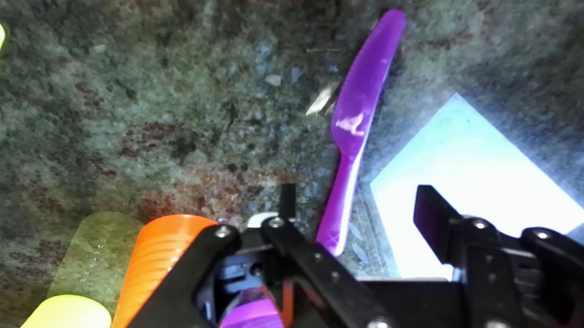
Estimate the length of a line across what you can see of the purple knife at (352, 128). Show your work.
Physical span: about 2.2 cm
Endpoints: (330, 123), (368, 133)
Span in the image = sqrt((368 - 330)^2 + (133 - 123)^2) = 39 px
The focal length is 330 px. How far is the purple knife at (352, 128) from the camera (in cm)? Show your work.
Depth = focal length * physical span / span in the image = 330 * 2.2 / 39 = 18.6 cm
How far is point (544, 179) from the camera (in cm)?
22.8
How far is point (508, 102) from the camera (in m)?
0.192
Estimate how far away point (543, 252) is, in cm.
10.8
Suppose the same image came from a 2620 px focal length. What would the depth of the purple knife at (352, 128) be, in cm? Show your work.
Depth = focal length * physical span / span in the image = 2620 * 2.2 / 39 = 147.8 cm
